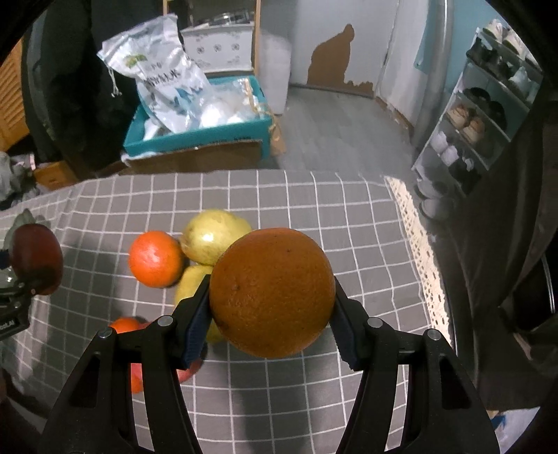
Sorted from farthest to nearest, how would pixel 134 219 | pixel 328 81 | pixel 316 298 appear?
1. pixel 328 81
2. pixel 134 219
3. pixel 316 298

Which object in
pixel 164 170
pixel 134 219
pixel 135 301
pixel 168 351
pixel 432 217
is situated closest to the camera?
pixel 168 351

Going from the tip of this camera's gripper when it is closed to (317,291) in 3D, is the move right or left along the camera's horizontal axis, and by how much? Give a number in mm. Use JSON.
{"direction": "right", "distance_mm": 19}

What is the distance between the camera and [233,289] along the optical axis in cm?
8.6

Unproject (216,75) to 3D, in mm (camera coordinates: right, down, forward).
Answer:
(-175, -488, 559)

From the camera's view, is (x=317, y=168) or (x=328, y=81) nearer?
(x=317, y=168)

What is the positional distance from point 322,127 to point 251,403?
3.922 ft

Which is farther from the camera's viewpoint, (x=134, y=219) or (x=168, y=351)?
(x=134, y=219)

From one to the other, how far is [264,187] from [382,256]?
0.19 metres

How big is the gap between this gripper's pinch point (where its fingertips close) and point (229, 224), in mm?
104

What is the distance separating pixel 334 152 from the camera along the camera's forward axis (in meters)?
0.95

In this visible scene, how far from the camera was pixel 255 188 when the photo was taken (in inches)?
11.80

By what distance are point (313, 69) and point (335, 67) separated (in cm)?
16.6

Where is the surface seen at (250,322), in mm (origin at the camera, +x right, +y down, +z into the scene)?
(-8, 39, 82)

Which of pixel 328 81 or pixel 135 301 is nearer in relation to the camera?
pixel 135 301

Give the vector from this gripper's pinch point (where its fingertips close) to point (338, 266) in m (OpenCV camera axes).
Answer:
(0.087, 0.015, 0.133)

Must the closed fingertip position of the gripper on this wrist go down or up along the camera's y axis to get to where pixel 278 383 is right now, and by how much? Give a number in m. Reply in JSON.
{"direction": "down", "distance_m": 0.134}

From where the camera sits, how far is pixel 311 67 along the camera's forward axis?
3.976ft

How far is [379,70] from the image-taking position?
1.18m

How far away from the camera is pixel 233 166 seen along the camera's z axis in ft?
1.74

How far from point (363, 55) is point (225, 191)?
5.309 feet

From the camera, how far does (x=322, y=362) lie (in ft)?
0.66

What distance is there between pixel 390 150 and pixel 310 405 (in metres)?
1.23

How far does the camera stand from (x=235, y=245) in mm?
102

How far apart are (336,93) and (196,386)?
1.77 m

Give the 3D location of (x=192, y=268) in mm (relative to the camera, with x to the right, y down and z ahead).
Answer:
(-80, 44, 210)

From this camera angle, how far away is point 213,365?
0.641 ft
